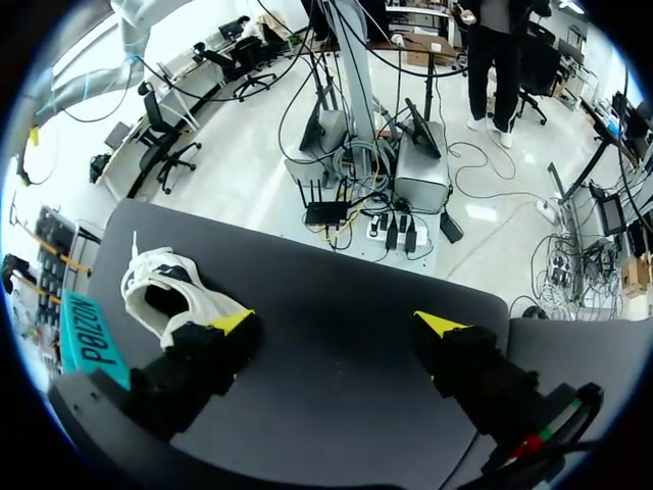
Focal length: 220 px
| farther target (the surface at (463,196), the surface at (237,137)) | the surface at (237,137) |
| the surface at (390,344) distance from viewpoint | 206 millimetres |
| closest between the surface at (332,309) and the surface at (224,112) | the surface at (332,309) |
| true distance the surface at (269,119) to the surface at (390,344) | 2141 millimetres |
